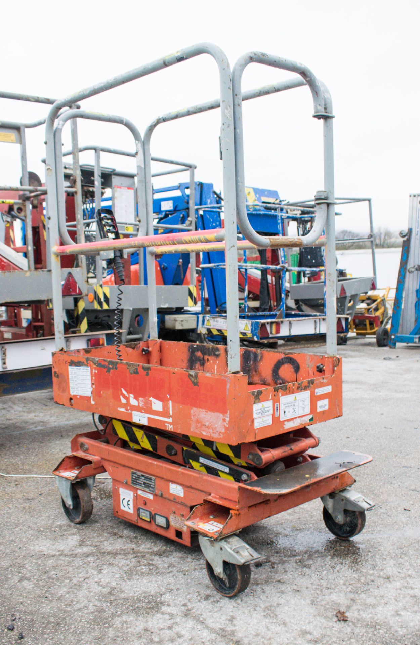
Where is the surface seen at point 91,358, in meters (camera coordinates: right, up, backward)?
(-0.64, -0.19, -3.00)

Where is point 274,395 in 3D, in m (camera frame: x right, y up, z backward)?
(0.28, -0.32, -2.47)

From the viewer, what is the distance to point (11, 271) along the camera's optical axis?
4301 mm

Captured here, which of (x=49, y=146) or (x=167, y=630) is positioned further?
(x=49, y=146)

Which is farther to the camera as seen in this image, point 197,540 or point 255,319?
point 255,319

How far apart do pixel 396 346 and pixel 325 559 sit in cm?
870

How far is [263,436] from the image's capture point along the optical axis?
7.98 ft

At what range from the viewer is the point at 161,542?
290 cm

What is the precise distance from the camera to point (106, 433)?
11.0 ft

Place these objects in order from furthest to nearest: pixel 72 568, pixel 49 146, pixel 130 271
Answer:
pixel 130 271, pixel 49 146, pixel 72 568

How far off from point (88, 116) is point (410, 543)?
9.74ft

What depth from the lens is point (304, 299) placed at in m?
10.8

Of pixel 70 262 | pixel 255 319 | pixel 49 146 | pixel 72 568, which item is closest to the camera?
pixel 72 568

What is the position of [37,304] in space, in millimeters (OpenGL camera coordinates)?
(-1592, 163, -5141)

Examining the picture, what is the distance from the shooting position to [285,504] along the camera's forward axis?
258 centimetres

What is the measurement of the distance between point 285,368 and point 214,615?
4.51 ft

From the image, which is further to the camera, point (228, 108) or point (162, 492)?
point (162, 492)

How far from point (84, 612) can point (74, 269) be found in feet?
9.88

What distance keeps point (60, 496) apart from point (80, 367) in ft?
2.81

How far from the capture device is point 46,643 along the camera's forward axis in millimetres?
2064

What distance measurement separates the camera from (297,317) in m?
8.66

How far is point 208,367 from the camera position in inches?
138

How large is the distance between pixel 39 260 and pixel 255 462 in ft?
12.7
